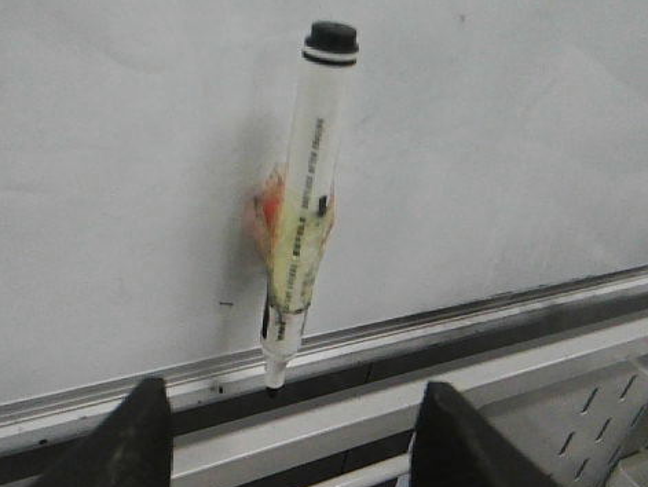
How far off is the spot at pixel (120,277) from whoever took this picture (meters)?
approximately 0.208 metres
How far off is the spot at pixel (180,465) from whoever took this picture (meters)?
approximately 0.271 metres
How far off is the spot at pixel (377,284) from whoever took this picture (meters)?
approximately 0.273 metres
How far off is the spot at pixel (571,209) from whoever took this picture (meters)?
approximately 0.313 metres
